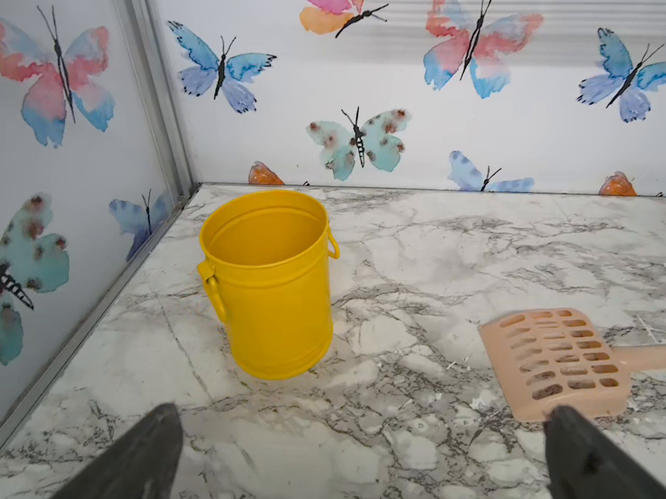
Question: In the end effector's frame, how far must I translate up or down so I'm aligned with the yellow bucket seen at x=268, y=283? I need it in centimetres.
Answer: 7.0 centimetres down

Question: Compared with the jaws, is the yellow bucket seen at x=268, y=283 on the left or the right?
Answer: left

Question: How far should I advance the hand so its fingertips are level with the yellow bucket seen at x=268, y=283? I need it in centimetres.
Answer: 14.3 centimetres

